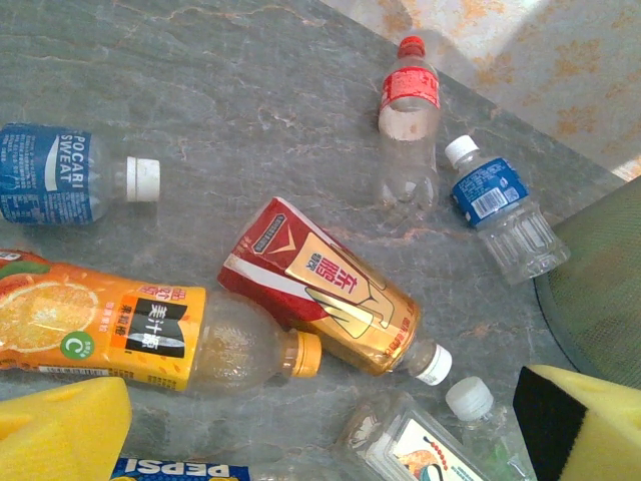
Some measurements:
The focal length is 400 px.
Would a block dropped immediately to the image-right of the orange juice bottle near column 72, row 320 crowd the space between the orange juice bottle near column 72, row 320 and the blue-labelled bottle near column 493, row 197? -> yes
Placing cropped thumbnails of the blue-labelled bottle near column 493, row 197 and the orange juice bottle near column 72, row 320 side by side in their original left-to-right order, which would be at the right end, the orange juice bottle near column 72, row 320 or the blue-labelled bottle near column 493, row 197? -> the blue-labelled bottle
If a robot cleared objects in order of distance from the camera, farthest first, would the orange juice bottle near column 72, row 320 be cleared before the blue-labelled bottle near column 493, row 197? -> no
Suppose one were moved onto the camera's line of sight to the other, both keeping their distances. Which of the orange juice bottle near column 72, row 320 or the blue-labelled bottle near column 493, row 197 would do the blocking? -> the orange juice bottle
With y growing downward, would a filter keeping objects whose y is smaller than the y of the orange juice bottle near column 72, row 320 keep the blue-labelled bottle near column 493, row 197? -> yes
